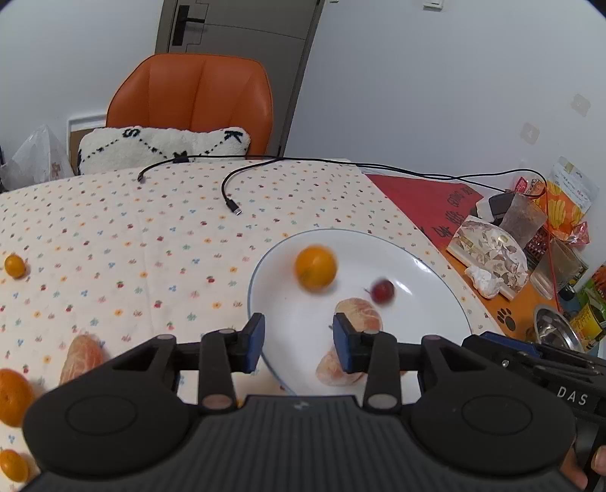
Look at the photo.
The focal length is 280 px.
### From this vantage point, how far off is the spot at pixel (154, 101), in m?
0.63

### Do you think the spot at pixel (211, 312) or the spot at pixel (176, 251) is closer to the camera?
spot at pixel (211, 312)

### Does the spot at pixel (361, 77) or the spot at pixel (391, 168) sit farther from the camera?
spot at pixel (361, 77)

